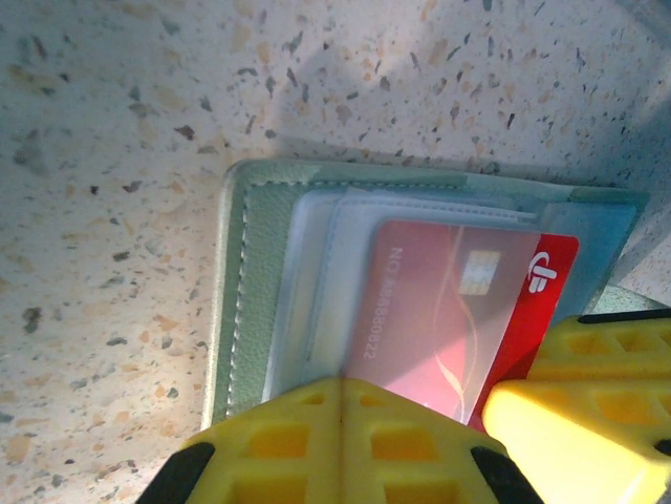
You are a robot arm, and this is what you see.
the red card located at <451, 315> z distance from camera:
9.9 centimeters
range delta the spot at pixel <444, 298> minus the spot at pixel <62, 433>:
2.6 centimeters
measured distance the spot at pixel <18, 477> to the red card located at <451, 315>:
9.0 centimeters
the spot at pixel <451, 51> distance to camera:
8.0 centimeters
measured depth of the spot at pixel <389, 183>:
8.2 centimeters
